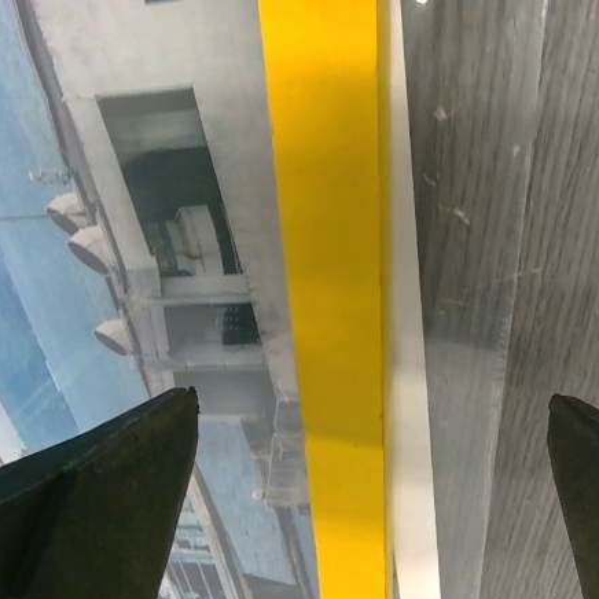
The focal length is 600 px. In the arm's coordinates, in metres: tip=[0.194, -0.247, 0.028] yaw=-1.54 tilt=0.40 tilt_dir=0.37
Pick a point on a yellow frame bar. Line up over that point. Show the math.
Yellow frame bar: pixel (327, 35)
Going straight down, the gripper lands at: (371, 404)
Offset right in the image ≈ -0.006 m
Offset up in the image ≈ 0.084 m
Image right, in the arm's axes = (cos(yaw), sin(yaw)) = (cos(-1.54), sin(-1.54)) = (0.031, -1.000)
Image up, in the arm's axes = (-sin(yaw), cos(yaw)) = (1.000, 0.031)
Move = offset right * image right + offset up * image up = -0.006 * (0.031, -1.000) + 0.084 * (1.000, 0.031) = (0.084, 0.009) m
New position = tip + move = (0.194, -0.247) + (0.084, 0.009) = (0.278, -0.238) m
Distance to move = sqrt(0.084^2 + 0.009^2) = 0.084 m
Lined up to begin with (within 0.02 m)? 0.084 >= 0.02, so no
